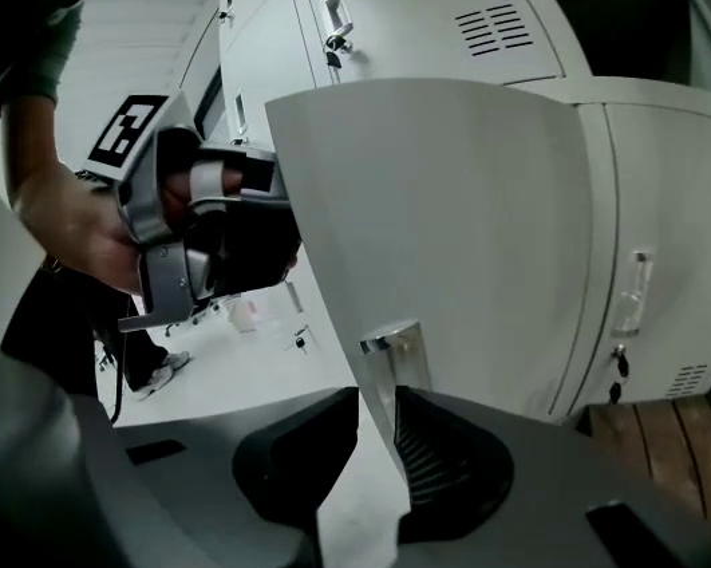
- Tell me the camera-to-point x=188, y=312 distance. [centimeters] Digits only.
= 11.0
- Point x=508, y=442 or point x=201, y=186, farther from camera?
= point x=201, y=186
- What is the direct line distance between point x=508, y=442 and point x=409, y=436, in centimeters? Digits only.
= 5.4
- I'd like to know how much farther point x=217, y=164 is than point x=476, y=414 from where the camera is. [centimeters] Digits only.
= 3.7
